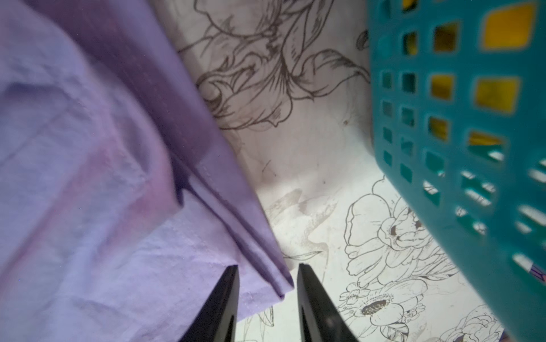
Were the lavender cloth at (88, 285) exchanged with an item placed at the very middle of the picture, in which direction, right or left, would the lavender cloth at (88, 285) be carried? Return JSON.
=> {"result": "right"}
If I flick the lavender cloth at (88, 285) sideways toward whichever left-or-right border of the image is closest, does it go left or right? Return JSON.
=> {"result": "left"}
